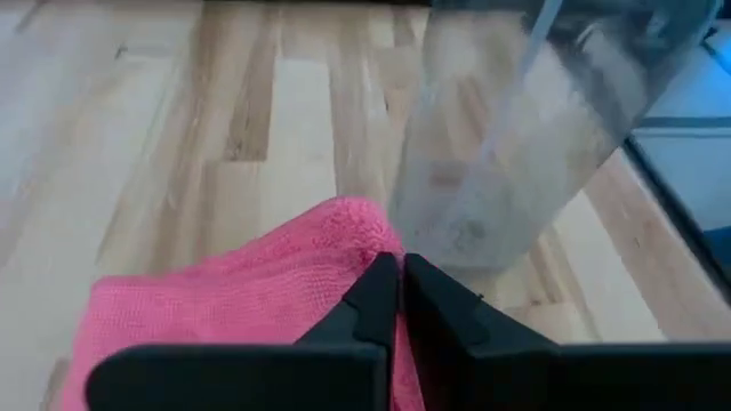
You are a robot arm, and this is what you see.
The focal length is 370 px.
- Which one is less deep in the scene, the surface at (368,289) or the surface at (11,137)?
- the surface at (368,289)
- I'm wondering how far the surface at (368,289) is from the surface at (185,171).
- 209 millimetres
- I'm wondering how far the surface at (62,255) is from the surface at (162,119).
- 117 millimetres
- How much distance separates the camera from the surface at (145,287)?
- 163 millimetres
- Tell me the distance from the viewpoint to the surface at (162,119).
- 273 millimetres
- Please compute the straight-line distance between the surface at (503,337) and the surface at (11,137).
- 339 millimetres
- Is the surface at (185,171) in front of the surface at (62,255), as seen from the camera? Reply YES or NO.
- NO
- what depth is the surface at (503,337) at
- 61 millimetres
